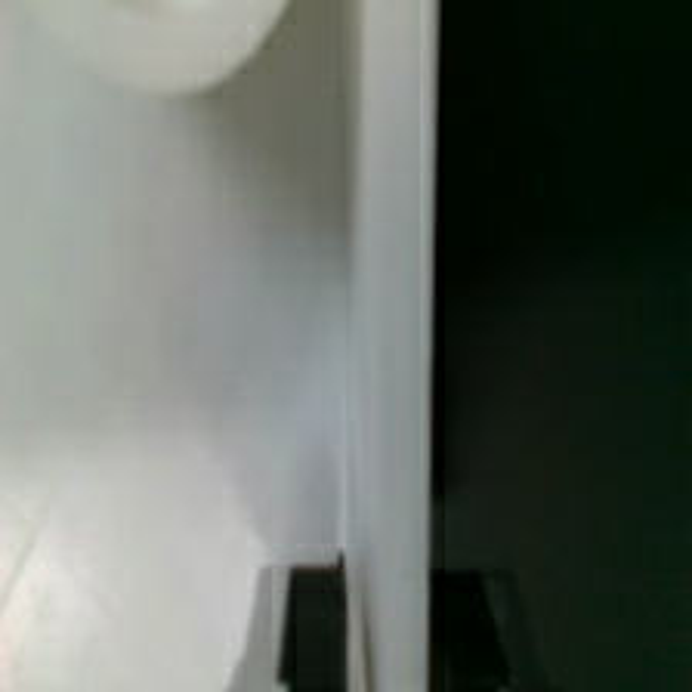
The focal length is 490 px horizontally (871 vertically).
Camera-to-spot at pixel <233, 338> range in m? 0.062m
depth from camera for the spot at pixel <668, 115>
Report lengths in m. 0.084m
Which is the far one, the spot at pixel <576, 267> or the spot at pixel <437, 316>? the spot at pixel <576, 267>
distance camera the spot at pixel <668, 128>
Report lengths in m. 0.084m
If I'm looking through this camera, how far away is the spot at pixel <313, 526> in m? 0.069m
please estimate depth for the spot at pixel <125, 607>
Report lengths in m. 0.067m
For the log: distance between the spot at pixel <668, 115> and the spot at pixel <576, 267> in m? 0.020m
